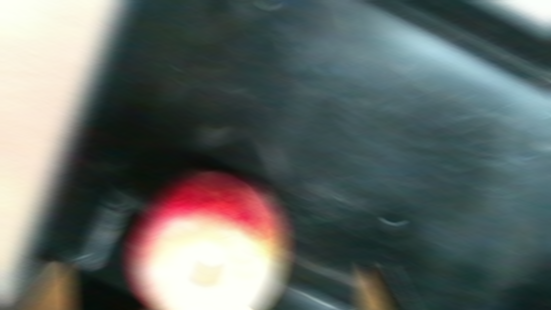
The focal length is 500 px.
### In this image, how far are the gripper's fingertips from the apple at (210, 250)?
About 2.3in.

